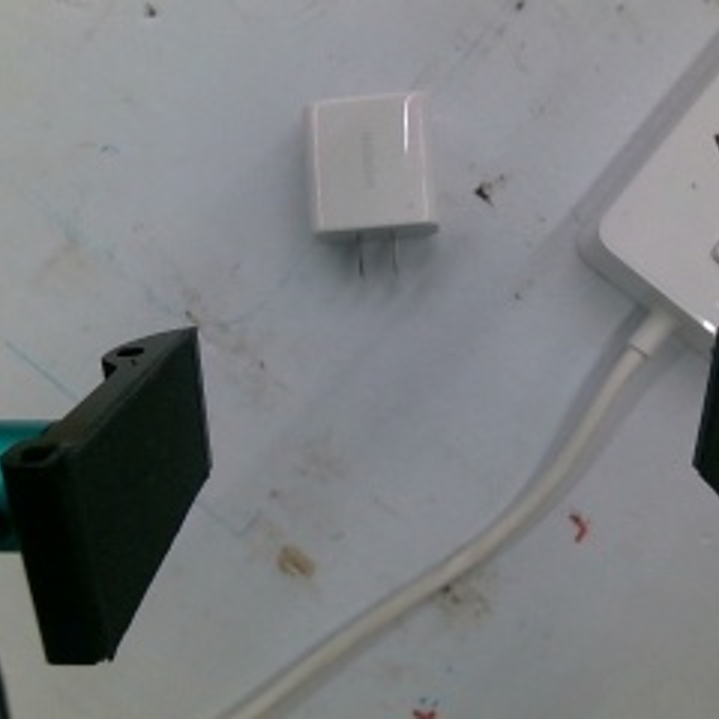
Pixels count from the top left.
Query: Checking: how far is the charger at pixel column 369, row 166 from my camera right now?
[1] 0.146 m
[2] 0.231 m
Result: 2
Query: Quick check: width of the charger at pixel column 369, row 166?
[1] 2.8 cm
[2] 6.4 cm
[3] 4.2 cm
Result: 3
